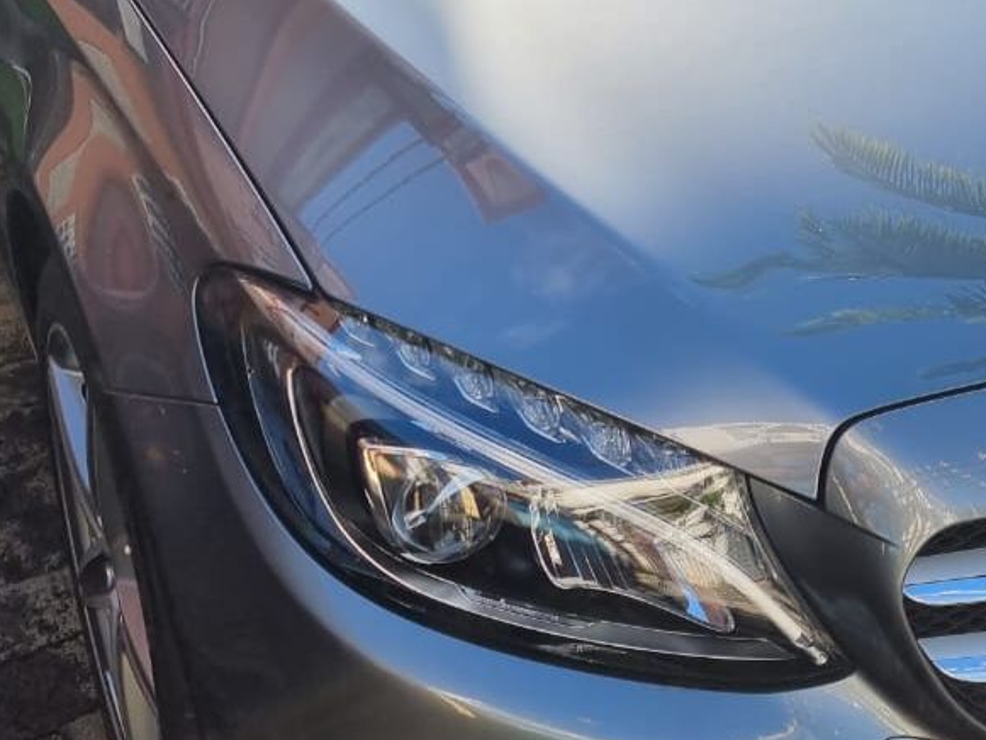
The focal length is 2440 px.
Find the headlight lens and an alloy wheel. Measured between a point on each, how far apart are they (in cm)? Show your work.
Headlight lens: pixel (498, 498), depth ≈ 176.1 cm
Alloy wheel: pixel (106, 581), depth ≈ 220.4 cm
Difference across the image ≈ 41.3 cm
Depth difference = 220.4 − 176.1 = 44.3 cm
Total distance = √(difference across the image² + depth difference²) = √(41.3² + 44.3²) = 60.6 cm
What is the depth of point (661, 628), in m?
1.76
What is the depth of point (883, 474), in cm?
173.3
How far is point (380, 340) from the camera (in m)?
1.79
